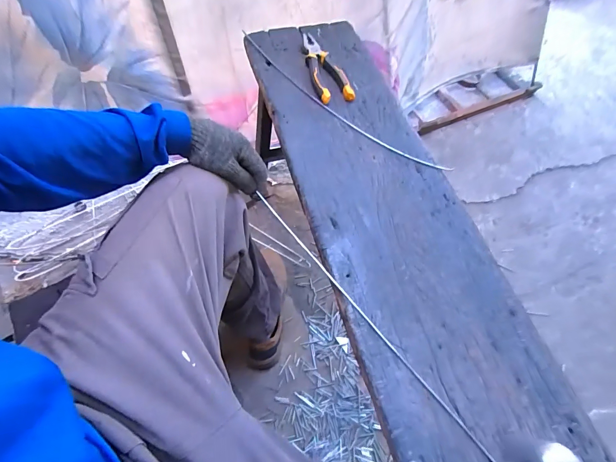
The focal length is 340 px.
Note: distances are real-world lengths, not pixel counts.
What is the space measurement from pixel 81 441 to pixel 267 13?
0.945m

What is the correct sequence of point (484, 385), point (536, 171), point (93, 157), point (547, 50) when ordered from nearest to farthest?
point (93, 157) → point (484, 385) → point (536, 171) → point (547, 50)

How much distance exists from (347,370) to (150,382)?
1.725ft

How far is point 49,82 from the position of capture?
29.64 inches

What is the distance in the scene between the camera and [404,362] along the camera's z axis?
43.2cm

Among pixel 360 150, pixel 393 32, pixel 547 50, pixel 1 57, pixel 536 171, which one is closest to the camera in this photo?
pixel 360 150

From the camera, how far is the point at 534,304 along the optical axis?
0.905 m

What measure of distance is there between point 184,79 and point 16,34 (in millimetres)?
326

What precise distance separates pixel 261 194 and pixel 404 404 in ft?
1.148

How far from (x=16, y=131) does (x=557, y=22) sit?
206.2cm

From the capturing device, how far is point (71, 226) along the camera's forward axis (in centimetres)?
91.5

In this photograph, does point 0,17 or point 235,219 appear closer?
point 235,219

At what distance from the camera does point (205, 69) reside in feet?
2.898

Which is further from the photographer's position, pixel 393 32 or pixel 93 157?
pixel 393 32

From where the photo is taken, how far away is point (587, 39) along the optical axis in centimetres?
147.6

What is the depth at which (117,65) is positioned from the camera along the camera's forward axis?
0.797m

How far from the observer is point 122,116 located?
40.0 cm

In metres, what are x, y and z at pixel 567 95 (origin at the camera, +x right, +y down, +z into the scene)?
(1.000, -0.520, 1.299)

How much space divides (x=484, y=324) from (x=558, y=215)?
0.794 meters

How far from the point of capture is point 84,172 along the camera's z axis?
0.376 metres

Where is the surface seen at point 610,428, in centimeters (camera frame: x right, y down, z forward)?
(69.8, 45.6, 77.9)

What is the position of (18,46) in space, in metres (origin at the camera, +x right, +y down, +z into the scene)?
(-0.583, -0.372, 0.681)

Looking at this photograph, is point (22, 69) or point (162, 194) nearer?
point (162, 194)
